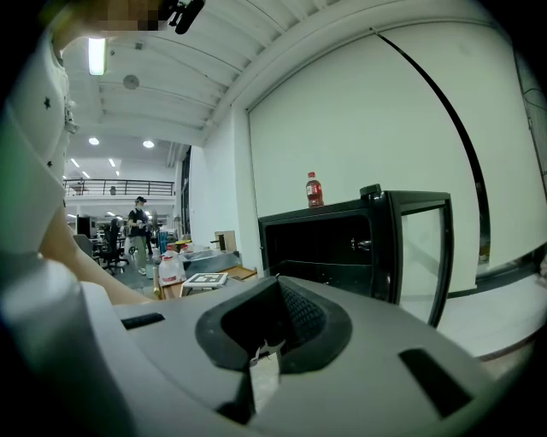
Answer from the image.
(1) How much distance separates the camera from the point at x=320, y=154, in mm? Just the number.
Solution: 862
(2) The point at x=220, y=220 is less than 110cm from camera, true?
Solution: no
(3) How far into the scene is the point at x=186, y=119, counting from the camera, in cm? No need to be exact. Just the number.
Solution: 165
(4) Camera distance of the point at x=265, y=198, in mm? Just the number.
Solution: 1267
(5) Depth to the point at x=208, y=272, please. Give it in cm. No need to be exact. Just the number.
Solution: 94
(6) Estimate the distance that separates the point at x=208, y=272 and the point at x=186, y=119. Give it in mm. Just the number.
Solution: 2457
